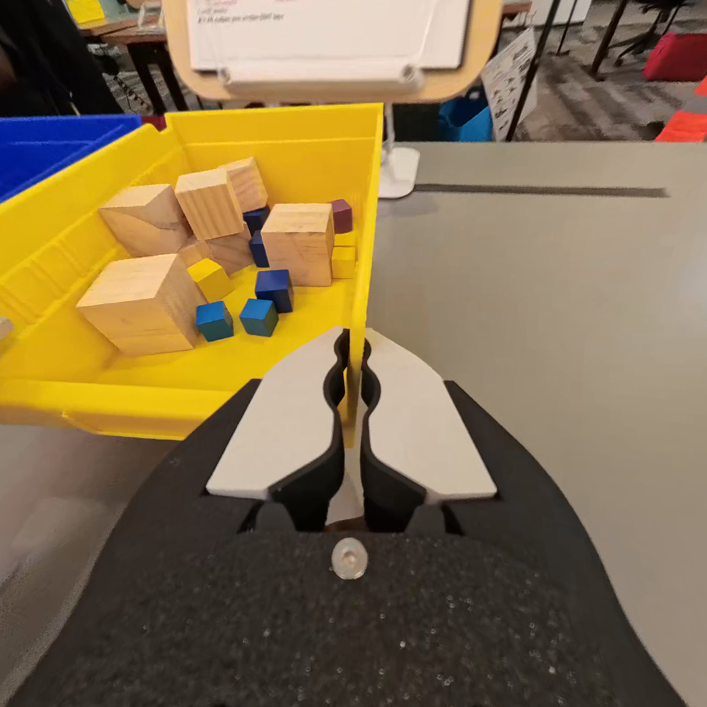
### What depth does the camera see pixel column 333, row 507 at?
181 mm

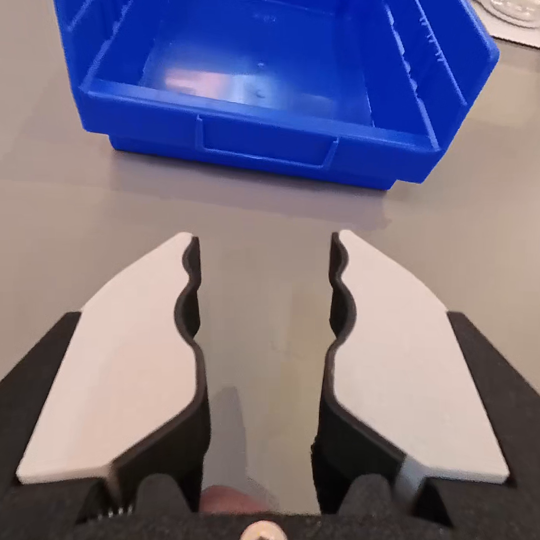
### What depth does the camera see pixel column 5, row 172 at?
230 mm

